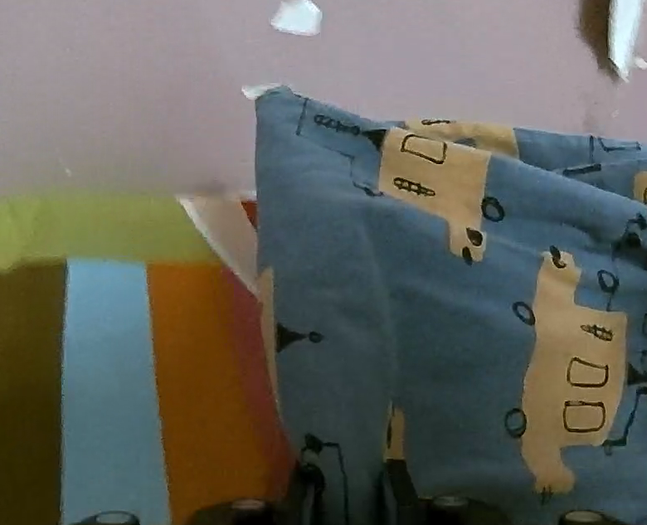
Who's closer to the camera, the point at (625, 5) or the pants at (474, 284)? The pants at (474, 284) is closer.
Estimate how far from the lens the point at (183, 75) is. Roughly is fine. The point at (183, 75) sits about 36 centimetres away.
How far away does the point at (50, 439) sit from the point where this was shot? Roughly is fine. About 23 centimetres.
More than 28 centimetres between the camera and the point at (645, 139)? Answer yes or no. Yes
Which is nearest the camera out of the point at (440, 198) and the point at (624, 114)? The point at (440, 198), by the look of it.
how far away is the point at (556, 342) from the camera in this shot
Roughly is fine. About 20 centimetres.
